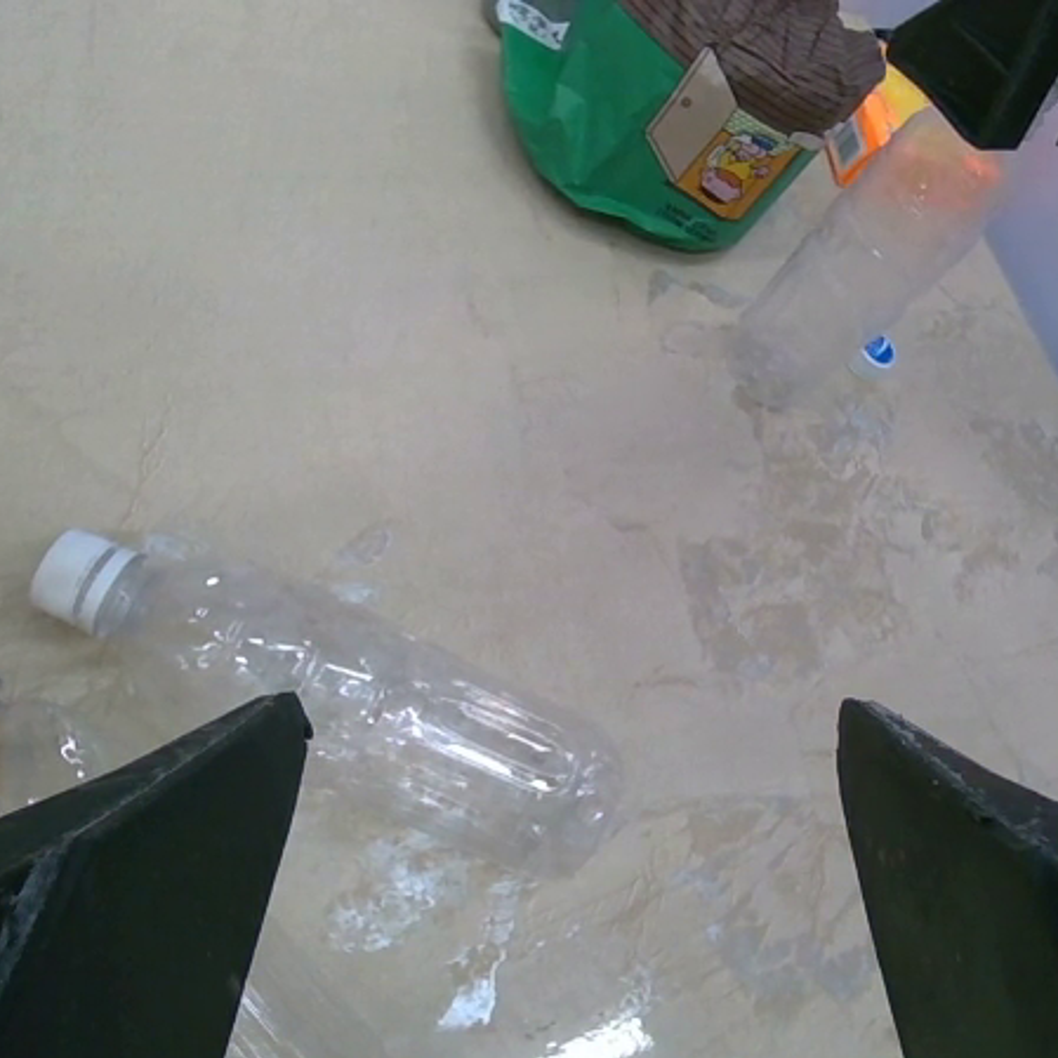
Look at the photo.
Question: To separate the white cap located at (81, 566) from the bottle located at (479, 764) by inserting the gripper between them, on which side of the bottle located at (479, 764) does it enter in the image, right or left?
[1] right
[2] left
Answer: 2

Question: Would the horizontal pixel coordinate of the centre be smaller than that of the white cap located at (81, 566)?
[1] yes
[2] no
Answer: 2

